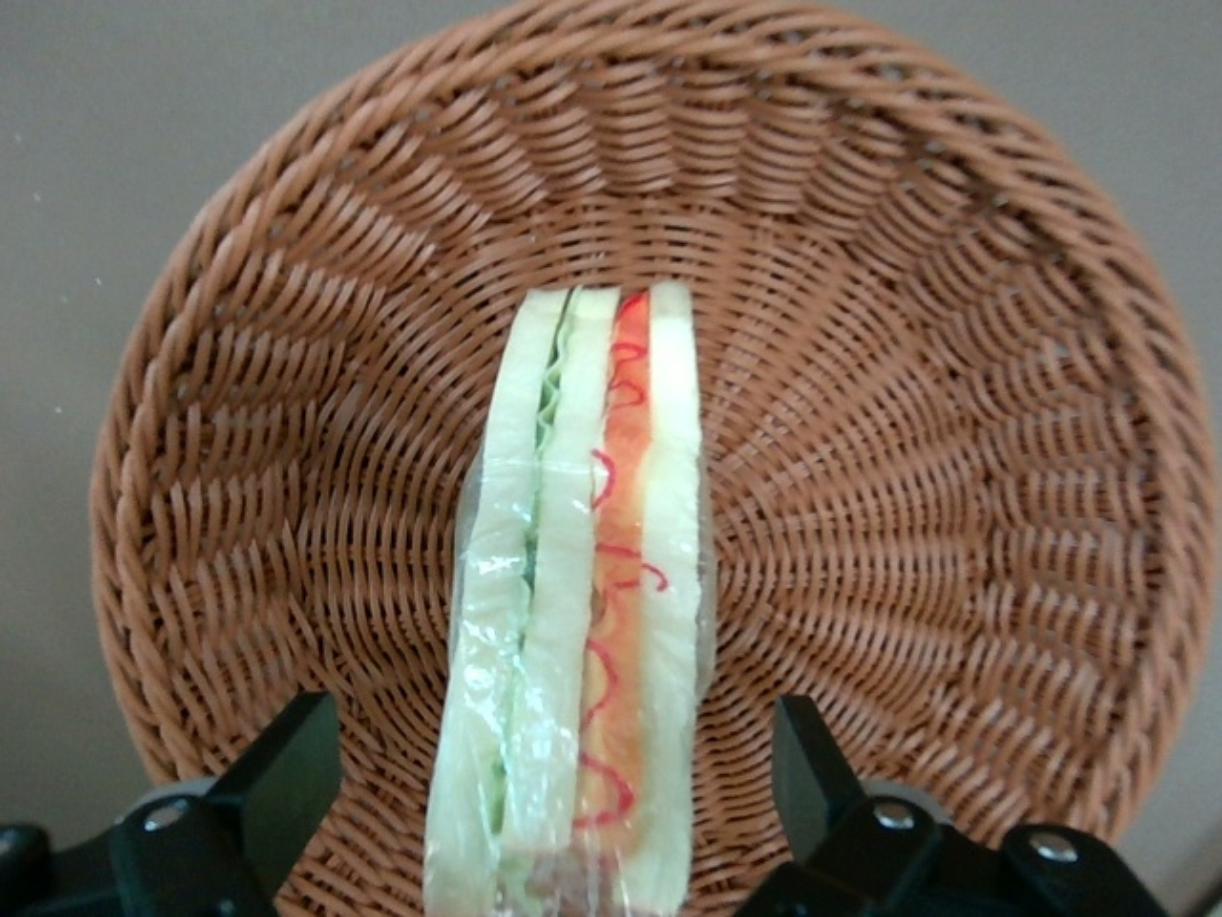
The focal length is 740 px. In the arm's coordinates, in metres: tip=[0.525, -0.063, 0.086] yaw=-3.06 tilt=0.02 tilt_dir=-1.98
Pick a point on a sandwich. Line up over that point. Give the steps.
Sandwich: pixel (583, 612)
Where the gripper would land: (561, 705)
Error right in the image ≈ 0.005 m
Error up in the image ≈ 0.025 m
Image right, in the arm's axes = (cos(yaw), sin(yaw)) = (cos(-3.06), sin(-3.06)) = (-0.997, -0.082)
Image up, in the arm's axes = (-sin(yaw), cos(yaw)) = (0.082, -0.997)
Move = error right · image right + error up · image up = 0.005 · (-0.997, -0.082) + 0.025 · (0.082, -0.997) = (-0.003, -0.025) m
New position = tip + move = (0.525, -0.063) + (-0.003, -0.025) = (0.522, -0.088) m
Length of the move = √((-0.003)² + (-0.025)²) = 0.025 m
Lined up already (within 0.02 m)? 0.025 ≥ 0.02, so no
